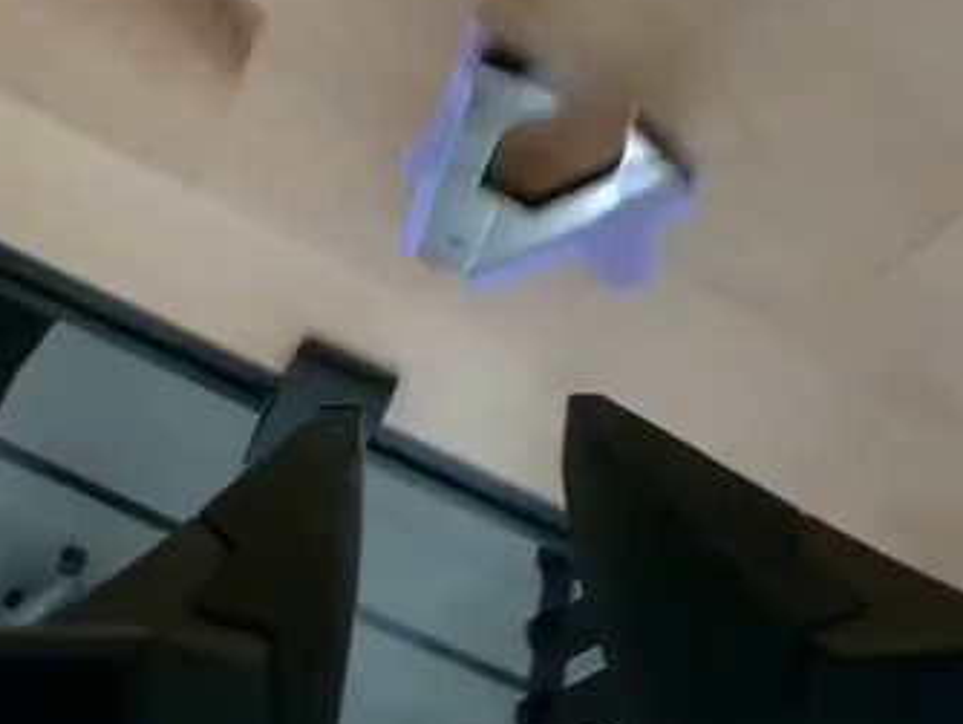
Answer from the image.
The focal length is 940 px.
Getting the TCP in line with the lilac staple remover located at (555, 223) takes 0.9 in to the right and 0.2 in up.
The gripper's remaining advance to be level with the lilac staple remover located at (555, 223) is 2.5 in.
